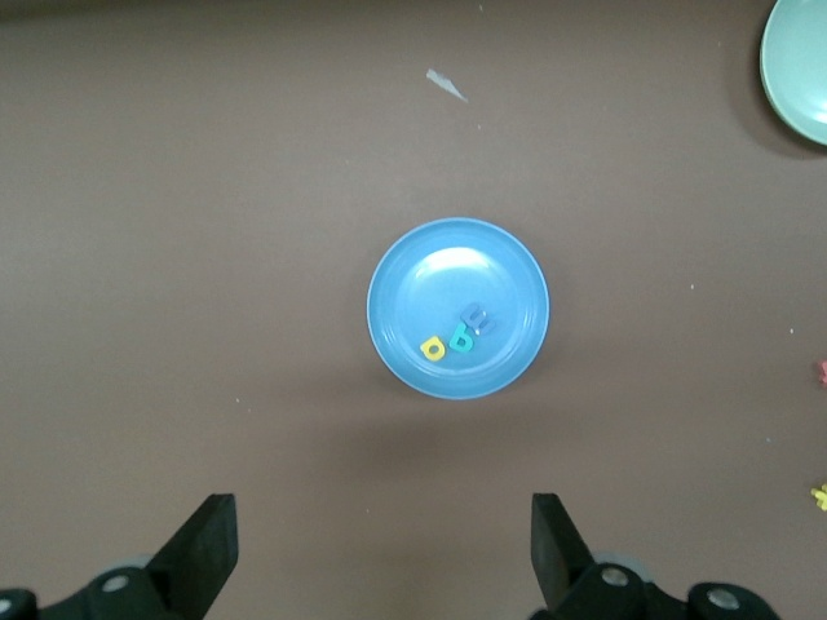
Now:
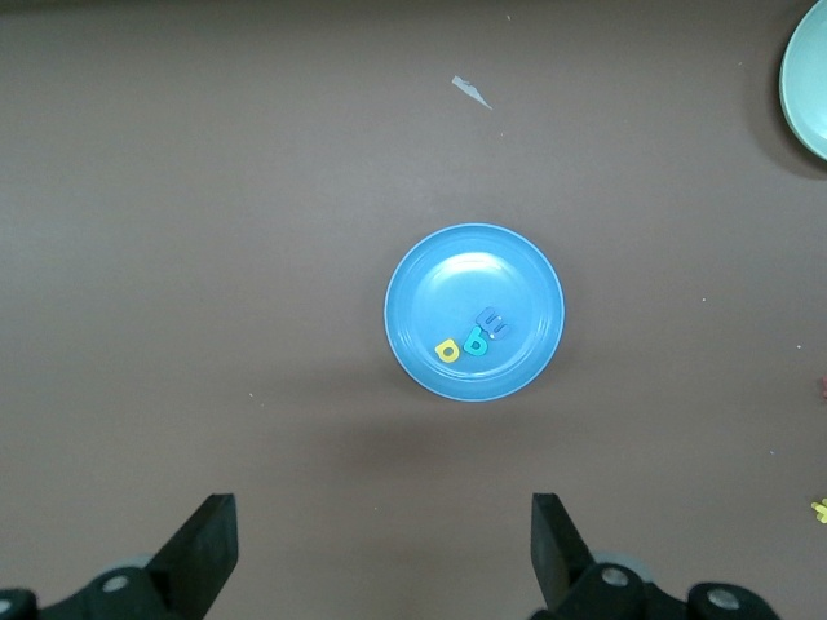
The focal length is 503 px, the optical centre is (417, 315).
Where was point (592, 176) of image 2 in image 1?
[573, 165]
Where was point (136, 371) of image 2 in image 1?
[121, 380]
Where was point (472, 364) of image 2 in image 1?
[458, 361]
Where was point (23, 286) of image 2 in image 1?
[5, 299]
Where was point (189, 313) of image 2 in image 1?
[171, 320]
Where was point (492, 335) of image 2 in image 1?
[478, 331]
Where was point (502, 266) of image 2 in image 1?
[484, 261]
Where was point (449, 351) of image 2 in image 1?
[434, 349]
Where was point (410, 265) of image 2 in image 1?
[391, 263]
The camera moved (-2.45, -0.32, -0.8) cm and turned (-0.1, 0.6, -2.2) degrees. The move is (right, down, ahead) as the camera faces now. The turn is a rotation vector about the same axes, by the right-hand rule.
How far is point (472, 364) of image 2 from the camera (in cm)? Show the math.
In image 1: (458, 361)
Lens distortion: small
With the camera's turn undone = (458, 361) rotated by (0.1, -0.6, 2.2) degrees = (451, 362)
Shift in x = 451 - 472 = -21 px
Pixels from centre = 451 - 417 = 34 px
Depth = (focal length · move right - pixels from centre · move ahead) / shift = (503 · (-2.45) - 34 · (-0.8)) / (-21) = (-1232.35 - (-27.2)) / (-21) = -1205.15 / (-21) = 57.4 cm
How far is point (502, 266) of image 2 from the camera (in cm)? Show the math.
In image 1: (484, 261)
Lens distortion: small
With the camera's turn undone = (484, 261) rotated by (0.1, -0.6, 2.2) degrees = (481, 263)
Shift in x = 481 - 502 = -21 px
Pixels from centre = 481 - 417 = 64 px
Depth = (focal length · move right - pixels from centre · move ahead) / shift = (503 · (-2.45) - 64 · (-0.8)) / (-21) = (-1232.35 - (-51.2)) / (-21) = -1181.15 / (-21) = 56.2 cm
